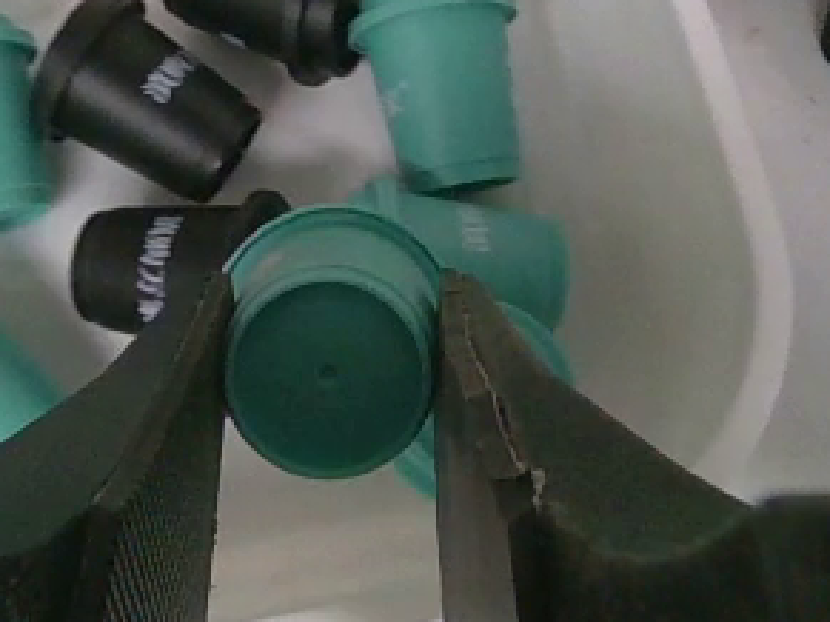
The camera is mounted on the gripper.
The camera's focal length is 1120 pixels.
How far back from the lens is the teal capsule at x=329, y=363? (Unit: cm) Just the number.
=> 12.5
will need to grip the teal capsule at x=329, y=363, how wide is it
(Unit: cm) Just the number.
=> 2.2
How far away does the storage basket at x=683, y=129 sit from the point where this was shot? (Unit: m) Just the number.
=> 0.197
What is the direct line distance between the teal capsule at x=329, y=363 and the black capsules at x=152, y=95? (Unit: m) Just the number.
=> 0.117
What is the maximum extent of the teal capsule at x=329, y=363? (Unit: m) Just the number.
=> 0.034
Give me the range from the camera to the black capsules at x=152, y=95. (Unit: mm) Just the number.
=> 229
